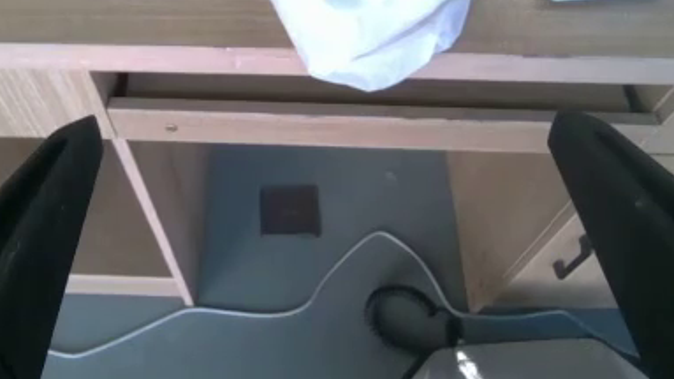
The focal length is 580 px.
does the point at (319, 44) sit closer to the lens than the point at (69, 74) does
yes
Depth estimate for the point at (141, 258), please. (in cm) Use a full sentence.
The depth of the point at (141, 258) is 93.9 centimeters.
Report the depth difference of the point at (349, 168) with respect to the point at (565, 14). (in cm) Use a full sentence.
Behind the point at (565, 14), at a greater camera distance, sits the point at (349, 168), by 71.9 centimeters.
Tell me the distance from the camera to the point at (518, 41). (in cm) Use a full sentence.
The point at (518, 41) sits 44.6 centimeters from the camera.
